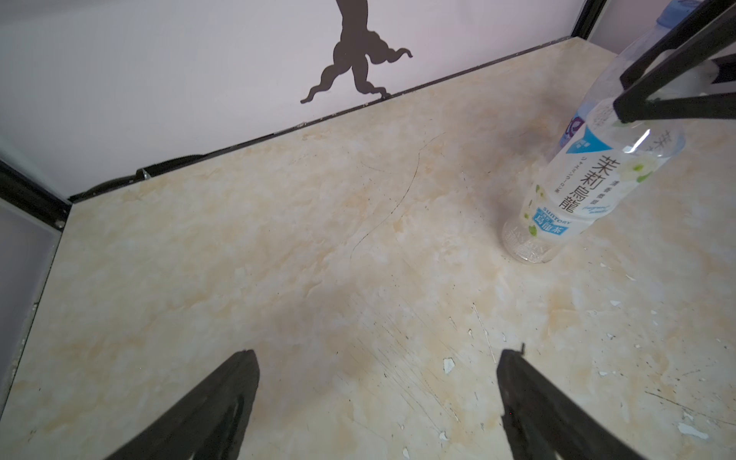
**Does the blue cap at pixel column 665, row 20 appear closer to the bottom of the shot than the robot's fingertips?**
No.

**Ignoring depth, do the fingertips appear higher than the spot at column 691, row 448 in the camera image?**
Yes.

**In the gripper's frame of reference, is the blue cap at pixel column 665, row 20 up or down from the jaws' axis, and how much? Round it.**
14 centimetres up.

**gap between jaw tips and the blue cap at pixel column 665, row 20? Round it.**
40 centimetres.

